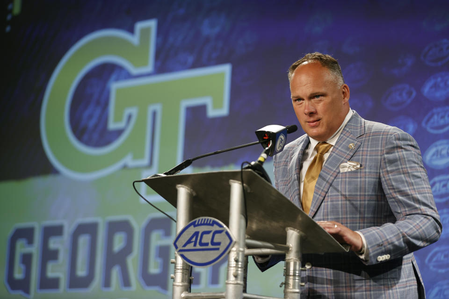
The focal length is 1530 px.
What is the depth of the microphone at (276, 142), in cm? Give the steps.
Edges: (255, 131), (296, 131)
Physical size parallel to the image plane ≈ 10.2 cm
Size in pixels = 296 - 255 = 41 px
Distance from the camera = focal length · physical size / size in pixels = 1530 · 10.2 / 41 = 380.6 cm
